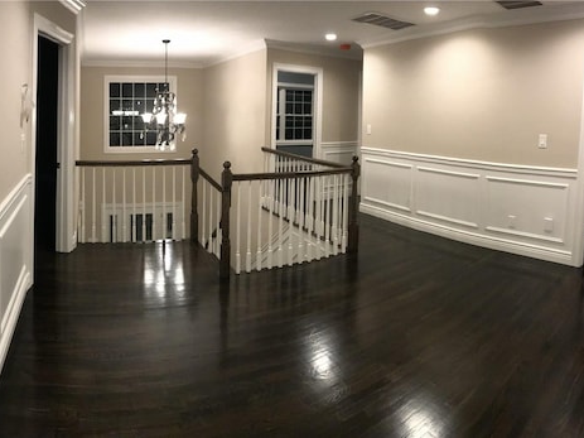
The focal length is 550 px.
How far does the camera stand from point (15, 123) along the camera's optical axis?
3.48m

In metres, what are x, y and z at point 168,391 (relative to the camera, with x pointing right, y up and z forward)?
(-0.64, -0.89, 2.79)

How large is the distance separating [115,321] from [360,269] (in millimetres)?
2370

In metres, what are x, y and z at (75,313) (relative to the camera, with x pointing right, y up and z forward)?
(-1.53, -0.67, 3.80)

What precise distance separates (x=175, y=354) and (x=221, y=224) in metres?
1.73

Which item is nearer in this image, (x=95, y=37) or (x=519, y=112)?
(x=519, y=112)

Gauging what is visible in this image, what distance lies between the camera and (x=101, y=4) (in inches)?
211

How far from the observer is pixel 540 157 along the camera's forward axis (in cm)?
567

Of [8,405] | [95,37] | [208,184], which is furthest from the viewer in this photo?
[95,37]

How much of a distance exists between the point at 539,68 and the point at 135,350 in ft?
15.5

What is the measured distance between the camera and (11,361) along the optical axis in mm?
3030

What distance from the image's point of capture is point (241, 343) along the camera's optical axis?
343cm

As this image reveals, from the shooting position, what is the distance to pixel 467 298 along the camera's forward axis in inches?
176

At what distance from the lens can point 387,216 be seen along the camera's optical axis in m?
7.49

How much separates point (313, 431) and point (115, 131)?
9666 mm

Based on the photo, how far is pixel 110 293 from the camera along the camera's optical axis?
4.25 meters

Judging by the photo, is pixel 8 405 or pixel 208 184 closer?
pixel 8 405

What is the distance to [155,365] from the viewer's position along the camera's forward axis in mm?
3084

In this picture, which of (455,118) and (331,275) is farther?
(455,118)

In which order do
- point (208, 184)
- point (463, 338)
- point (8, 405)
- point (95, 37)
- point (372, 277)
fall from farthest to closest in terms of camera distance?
point (95, 37), point (208, 184), point (372, 277), point (463, 338), point (8, 405)

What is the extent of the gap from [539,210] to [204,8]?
13.2ft

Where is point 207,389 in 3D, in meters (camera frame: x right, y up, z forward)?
(-0.44, -0.89, 2.85)

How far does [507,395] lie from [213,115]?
337 inches
